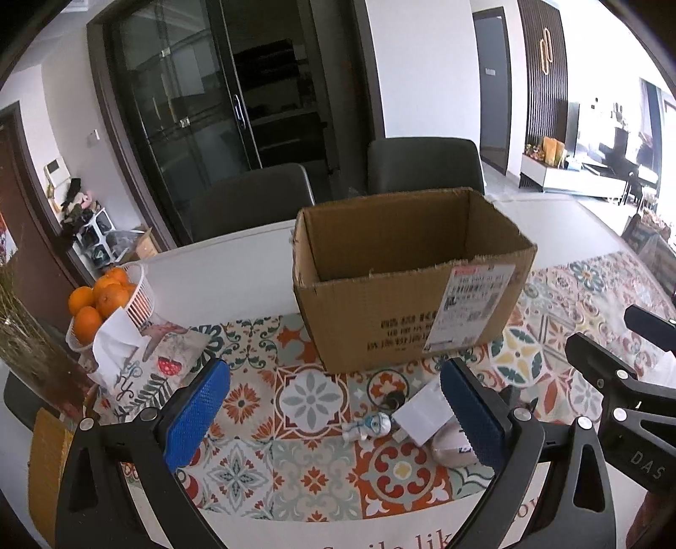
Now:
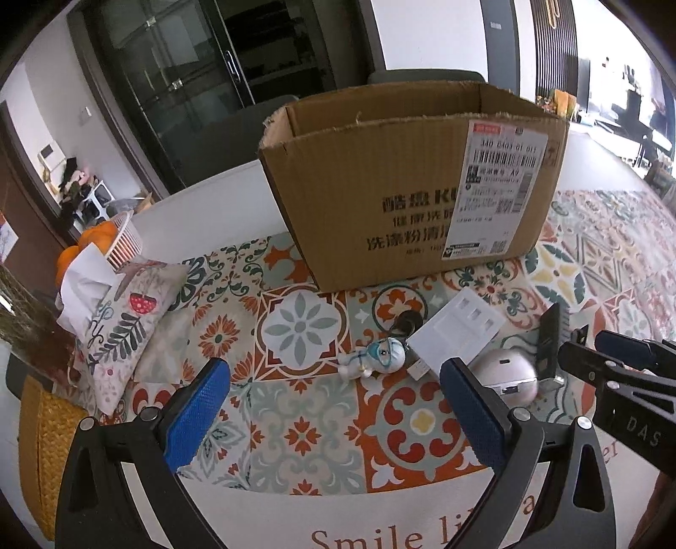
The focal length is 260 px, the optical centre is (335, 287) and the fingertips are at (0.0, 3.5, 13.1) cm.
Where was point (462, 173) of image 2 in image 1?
[442, 301]
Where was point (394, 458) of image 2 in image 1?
[382, 495]
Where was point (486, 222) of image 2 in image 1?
[458, 327]
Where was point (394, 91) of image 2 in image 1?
[395, 200]
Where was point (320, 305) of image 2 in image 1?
[326, 383]
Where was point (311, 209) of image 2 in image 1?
[328, 327]
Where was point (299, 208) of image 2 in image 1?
[320, 326]
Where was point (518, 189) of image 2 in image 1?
[486, 304]
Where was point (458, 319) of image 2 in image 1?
[431, 399]
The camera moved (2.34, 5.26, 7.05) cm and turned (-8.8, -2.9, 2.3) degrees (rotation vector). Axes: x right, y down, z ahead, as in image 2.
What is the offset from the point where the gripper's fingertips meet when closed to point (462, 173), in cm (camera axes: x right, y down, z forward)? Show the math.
In image 1: (442, 301)
Lens distortion: too large to triangulate
Depth ≈ 15.0 cm
Right of the camera ≈ 8.7 cm
Down from the camera ≈ -7.7 cm
Offset = (right, down, depth) - fingertips = (8.7, -7.7, 15.0) - (0.0, 3.5, 13.1) = (8.7, -11.2, 1.9) cm
If I closed now, would that point be between the fingertips? no
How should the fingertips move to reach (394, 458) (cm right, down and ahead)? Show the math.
In image 1: (382, 495)
Lens distortion: too large to triangulate
Depth ≈ 15.5 cm
Right of the camera ≈ 4.3 cm
Down from the camera ≈ 12.4 cm
Offset = (right, down, depth) - fingertips = (4.3, 12.4, 15.5) - (0.0, 3.5, 13.1) = (4.3, 8.9, 2.4) cm
If I closed now, would that point be between the fingertips? no
